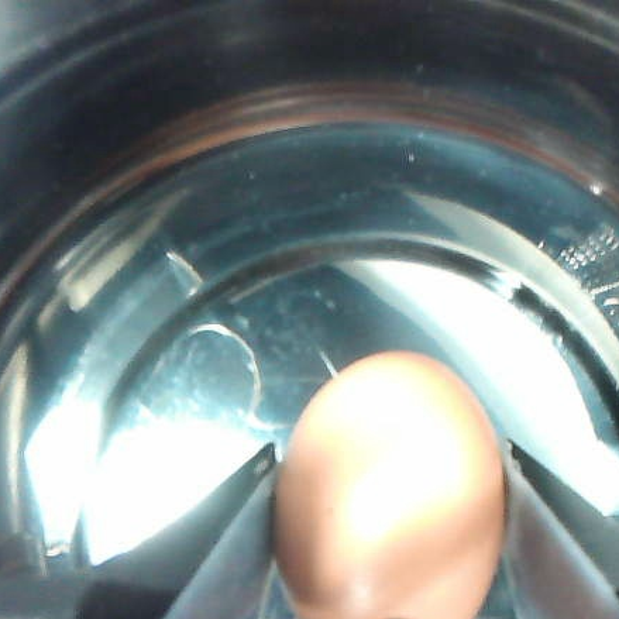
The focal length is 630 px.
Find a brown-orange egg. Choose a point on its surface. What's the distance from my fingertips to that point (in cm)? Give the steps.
Where the fingertips would meet: at (388, 459), depth ~ 13.4 cm
Brown-orange egg: at (391, 481), depth ~ 10.9 cm
Ahead = object depth - fingertip depth = 10.9 - 13.4 = -2.5 cm
Right of the fingertips ~ 0.0 cm
Down from the fingertips ~ -0.1 cm
Total distance = sqrt(ahead**2 + right**2 + down**2) = sqrt((-2.5)**2 + 0.0**2 + (-0.1)**2) = 2.5 cm
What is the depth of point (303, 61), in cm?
12.6
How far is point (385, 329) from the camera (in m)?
0.185
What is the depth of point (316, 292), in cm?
18.4
